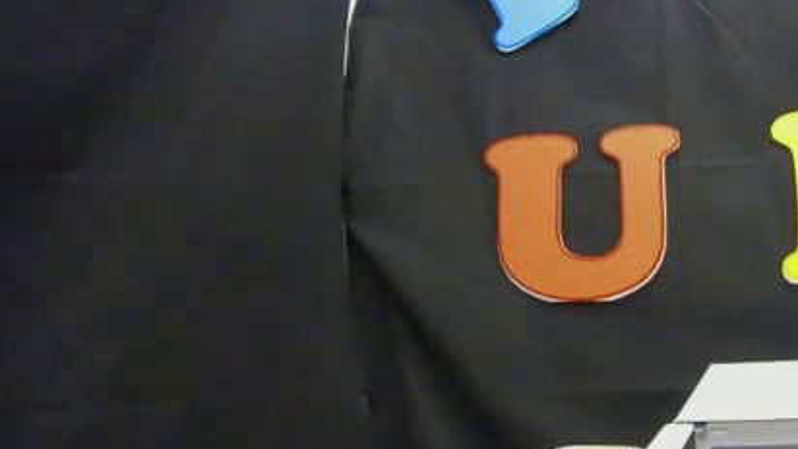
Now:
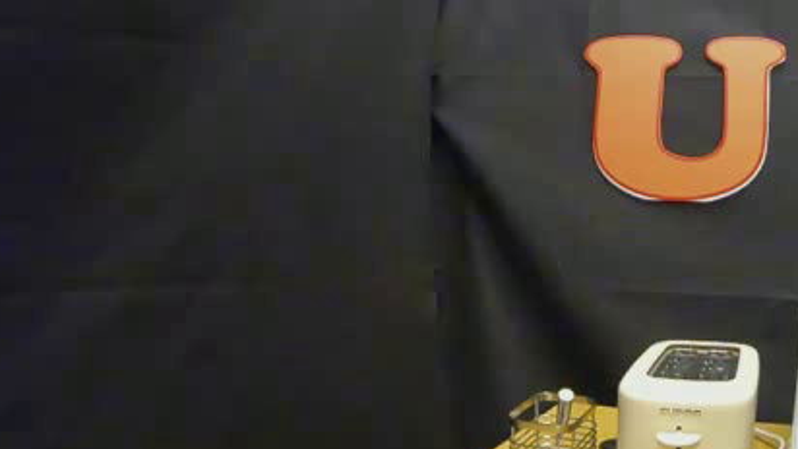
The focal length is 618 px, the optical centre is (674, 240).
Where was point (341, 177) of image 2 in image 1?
[263, 295]
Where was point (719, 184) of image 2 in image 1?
[622, 282]
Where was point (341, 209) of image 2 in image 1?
[266, 326]
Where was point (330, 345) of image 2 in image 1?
out of view
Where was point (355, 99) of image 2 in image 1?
[268, 218]
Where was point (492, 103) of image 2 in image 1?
[402, 210]
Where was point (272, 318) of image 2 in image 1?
[213, 432]
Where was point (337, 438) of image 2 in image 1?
out of view
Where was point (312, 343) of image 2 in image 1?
out of view
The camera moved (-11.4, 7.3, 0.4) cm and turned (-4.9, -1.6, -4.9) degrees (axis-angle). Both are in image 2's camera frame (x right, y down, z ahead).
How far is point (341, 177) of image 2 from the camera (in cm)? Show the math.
Match in image 1: (263, 295)
Lens distortion: too large to triangulate
Estimated depth ≈ 75.1 cm
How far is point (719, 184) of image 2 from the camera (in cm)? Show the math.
Match in image 1: (622, 282)
Lens distortion: small
Corrected for the turn = (622, 282) rotated by (4.9, 1.6, 4.9) degrees = (638, 225)
Parallax in x = 638 − 719 = -81 px
Pixels from centre = 638 − 674 = -36 px
Depth = (focal length × move right − pixels from centre × move ahead) / parallax = (618 × (-11.4) − (-36) × 0.4) / (-81) = (-7045.2 − (-14.4)) / (-81) = -7030.8 / (-81) = 86.8 cm
